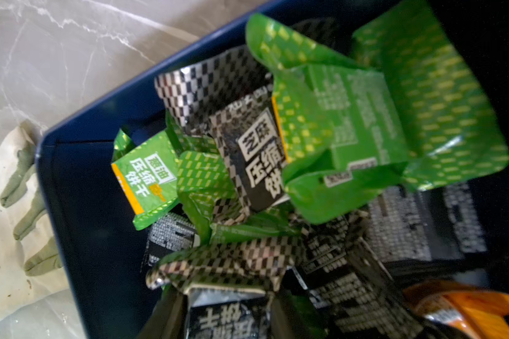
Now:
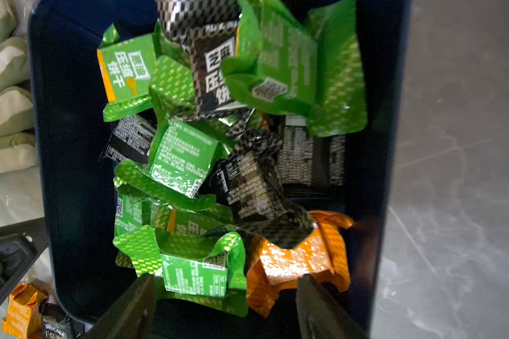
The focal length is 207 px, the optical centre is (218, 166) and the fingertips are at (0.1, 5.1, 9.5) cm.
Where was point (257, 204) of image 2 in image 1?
[366, 316]
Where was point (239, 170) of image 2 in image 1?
[318, 262]
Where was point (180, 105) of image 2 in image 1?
[217, 198]
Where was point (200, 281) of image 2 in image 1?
out of view
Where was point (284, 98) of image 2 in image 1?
[369, 169]
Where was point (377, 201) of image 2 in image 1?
out of view
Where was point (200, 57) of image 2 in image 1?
[233, 148]
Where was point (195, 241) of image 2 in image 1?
out of view
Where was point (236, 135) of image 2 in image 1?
[303, 222]
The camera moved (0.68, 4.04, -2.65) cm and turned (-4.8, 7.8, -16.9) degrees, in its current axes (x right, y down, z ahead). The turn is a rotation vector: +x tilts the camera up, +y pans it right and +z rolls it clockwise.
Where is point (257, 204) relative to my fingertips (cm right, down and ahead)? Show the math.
Same point in image 1: (366, 316)
Lens distortion: small
Without the rotation = (366, 316) rotated by (4.8, -7.8, 16.9) degrees = (280, 310)
Parallax in y = 310 - 204 = 106 px
Pixels from centre = 310 - 166 = 144 px
Depth = (focal length * move down - pixels from centre * move ahead) / parallax = (207 * 4.04 - 144 * (-2.65)) / 106 = (836.28 - (-381.6)) / 106 = 1217.88 / 106 = 11.5 cm
Right of the camera = (x - centre x) * depth / focal length = (257 - 218) * 11.5 / 207 = 2.2 cm
Down from the camera = (y - centre y) * depth / focal length = (204 - 166) * 11.5 / 207 = 2.1 cm
From the fingertips = (right, down, depth) - fingertips = (2.2, 2.1, 11.5) - (0.1, 5.1, 9.5) = (2.1, -3.0, 2.0) cm
Is that point where the fingertips would close? no
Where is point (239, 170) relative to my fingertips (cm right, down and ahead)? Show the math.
Same point in image 1: (318, 262)
Lens distortion: small
Without the rotation = (318, 262) rotated by (4.8, -7.8, 16.9) degrees = (256, 257)
Parallax in y = 257 - 170 = 87 px
Pixels from centre = 257 - 166 = 91 px
Depth = (focal length * move down - pixels from centre * move ahead) / parallax = (207 * 4.04 - 91 * (-2.65)) / 87 = (836.28 - (-241.15)) / 87 = 1077.43 / 87 = 12.4 cm
Right of the camera = (x - centre x) * depth / focal length = (239 - 218) * 12.4 / 207 = 1.3 cm
Down from the camera = (y - centre y) * depth / focal length = (170 - 166) * 12.4 / 207 = 0.2 cm
From the fingertips = (right, down, depth) - fingertips = (1.3, 0.2, 12.4) - (0.1, 5.1, 9.5) = (1.2, -4.9, 2.9) cm
Is that point where the fingertips would close? no
